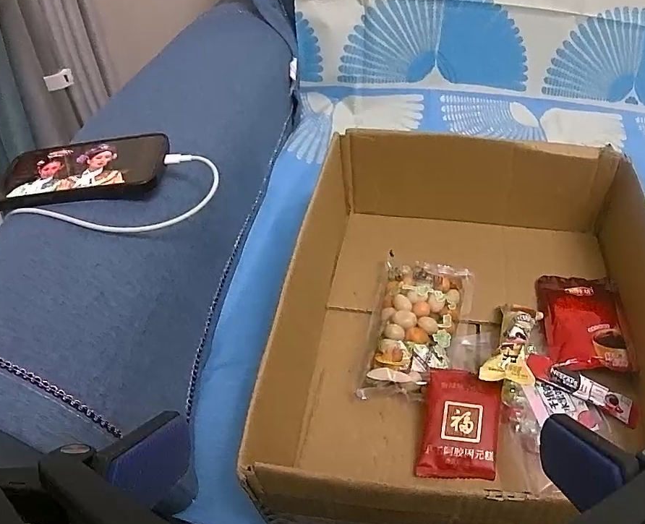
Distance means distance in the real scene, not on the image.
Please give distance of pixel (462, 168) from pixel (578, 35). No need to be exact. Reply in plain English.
My estimate is 36 cm.

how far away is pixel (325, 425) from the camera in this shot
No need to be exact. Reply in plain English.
That's 39 cm.

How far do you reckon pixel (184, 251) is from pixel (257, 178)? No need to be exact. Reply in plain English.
Looks like 18 cm.

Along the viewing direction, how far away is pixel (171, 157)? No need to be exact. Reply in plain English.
The camera is 43 cm from pixel (171, 157).

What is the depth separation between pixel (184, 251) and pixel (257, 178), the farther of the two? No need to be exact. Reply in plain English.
Close to 15 cm.

